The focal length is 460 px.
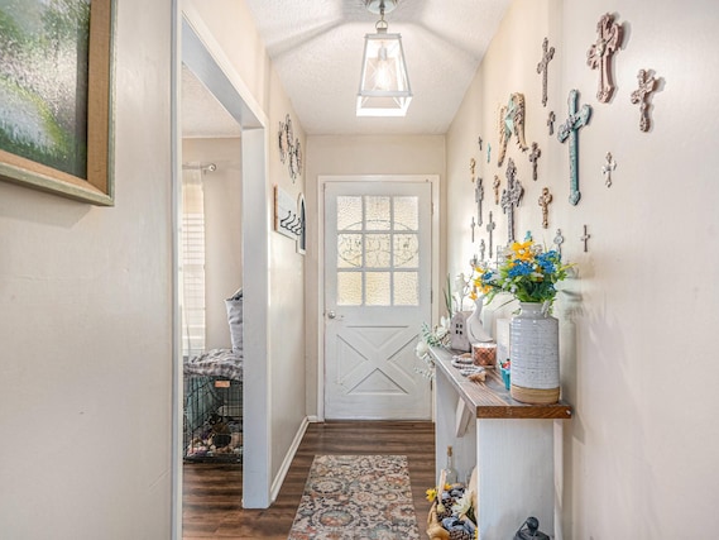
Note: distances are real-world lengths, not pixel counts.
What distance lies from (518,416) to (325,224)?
285 cm

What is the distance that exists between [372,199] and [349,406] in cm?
178

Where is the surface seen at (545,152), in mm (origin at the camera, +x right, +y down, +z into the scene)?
(654, -414, 1633)

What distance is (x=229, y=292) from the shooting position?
386 centimetres

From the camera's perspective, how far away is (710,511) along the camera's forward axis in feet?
2.66

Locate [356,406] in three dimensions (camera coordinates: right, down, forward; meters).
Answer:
(-0.02, 1.17, 3.97)

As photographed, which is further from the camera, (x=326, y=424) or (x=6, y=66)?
(x=326, y=424)

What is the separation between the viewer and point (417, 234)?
3.98 m

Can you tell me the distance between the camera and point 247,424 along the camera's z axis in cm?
245

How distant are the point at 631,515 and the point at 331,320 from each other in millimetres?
3026

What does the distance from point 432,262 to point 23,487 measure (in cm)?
346

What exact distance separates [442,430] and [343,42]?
2073 millimetres

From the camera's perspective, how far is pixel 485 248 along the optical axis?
8.19 feet

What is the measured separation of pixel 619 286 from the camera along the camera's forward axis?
1117 millimetres

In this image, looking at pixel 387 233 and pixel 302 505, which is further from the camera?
pixel 387 233

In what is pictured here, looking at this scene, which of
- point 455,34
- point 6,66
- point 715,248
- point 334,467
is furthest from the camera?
point 334,467

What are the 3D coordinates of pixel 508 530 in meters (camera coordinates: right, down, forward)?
(0.46, 0.80, 1.43)

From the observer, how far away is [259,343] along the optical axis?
2446 millimetres

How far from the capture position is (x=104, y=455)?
0.95 meters

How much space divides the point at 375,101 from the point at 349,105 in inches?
18.1

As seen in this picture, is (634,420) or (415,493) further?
(415,493)

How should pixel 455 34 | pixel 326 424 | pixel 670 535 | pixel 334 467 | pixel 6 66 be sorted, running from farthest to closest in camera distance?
1. pixel 326 424
2. pixel 334 467
3. pixel 455 34
4. pixel 670 535
5. pixel 6 66

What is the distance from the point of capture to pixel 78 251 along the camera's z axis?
87cm
